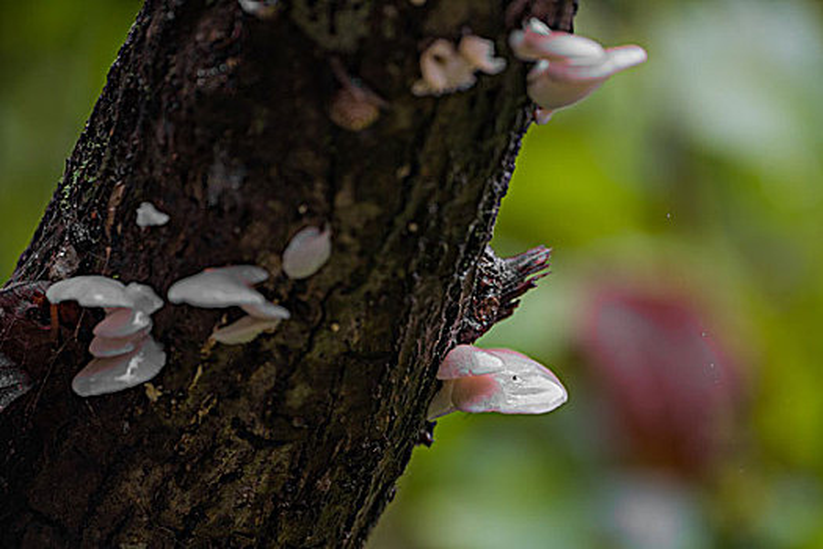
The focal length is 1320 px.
| the fungus growing on trunk @ (566, 65) long side (cm) | 2 |
| front-most of the mushroom cap @ (577, 77), the pink-tinged mushroom @ (499, 386) | mushroom cap |
| the mushroom cap @ (577, 77) length (cm) | 2 |
| the pink-tinged mushroom @ (499, 386) tip-to-tip length (cm) | 3 |
